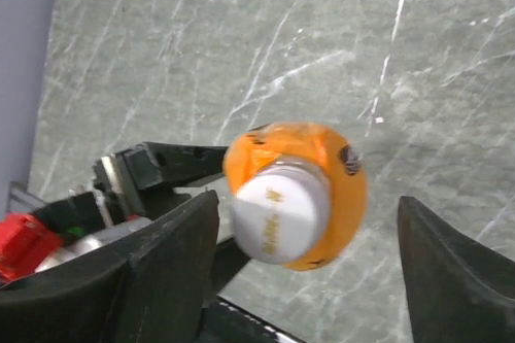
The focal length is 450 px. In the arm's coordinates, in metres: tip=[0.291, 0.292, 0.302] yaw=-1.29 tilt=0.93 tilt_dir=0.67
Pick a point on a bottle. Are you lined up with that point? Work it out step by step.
Bottle: at (292, 164)
Spot straight below the gripper: (305, 203)
Gap right in the image ≈ -0.011 m
Gap up in the image ≈ 0.013 m
Image right, in the arm's axes = (cos(yaw), sin(yaw)) = (cos(-1.29), sin(-1.29)) = (0.277, -0.961)
Image up, in the arm's axes = (-sin(yaw), cos(yaw)) = (0.961, 0.277)
Move = gap right × image right + gap up × image up = -0.011 × (0.277, -0.961) + 0.013 × (0.961, 0.277) = (0.009, 0.014) m
Goal = tip + move = (0.291, 0.292) + (0.009, 0.014) = (0.300, 0.306) m
Distance to move = √(0.009² + 0.014²) = 0.017 m
Lined up (within 0.02 m)? 0.017 < 0.02, so yes
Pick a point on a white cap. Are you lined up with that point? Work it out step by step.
White cap: at (280, 205)
Spot straight below the gripper: (305, 203)
Gap right in the image ≈ -0.006 m
Gap up in the image ≈ 0.000 m
Image right, in the arm's axes = (cos(yaw), sin(yaw)) = (cos(-1.29), sin(-1.29)) = (0.277, -0.961)
Image up, in the arm's axes = (-sin(yaw), cos(yaw)) = (0.961, 0.277)
Move = gap right × image right + gap up × image up = -0.006 × (0.277, -0.961) + 0.000 × (0.961, 0.277) = (-0.002, 0.006) m
Goal = tip + move = (0.291, 0.292) + (-0.002, 0.006) = (0.289, 0.298) m
Distance to move = √((-0.002)² + 0.006²) = 0.006 m
Lined up (within 0.02 m)? 0.006 < 0.02, so yes
